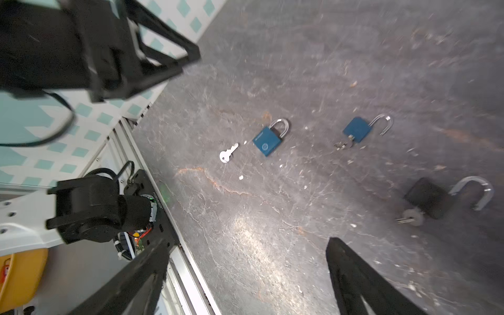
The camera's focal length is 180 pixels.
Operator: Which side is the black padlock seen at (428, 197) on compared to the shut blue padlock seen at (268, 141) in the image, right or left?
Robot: Right.
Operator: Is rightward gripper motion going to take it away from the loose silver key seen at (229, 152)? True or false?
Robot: True.
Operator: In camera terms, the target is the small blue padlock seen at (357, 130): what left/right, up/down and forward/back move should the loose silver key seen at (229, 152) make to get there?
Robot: Right: 184 mm / up: 29 mm / back: 88 mm.
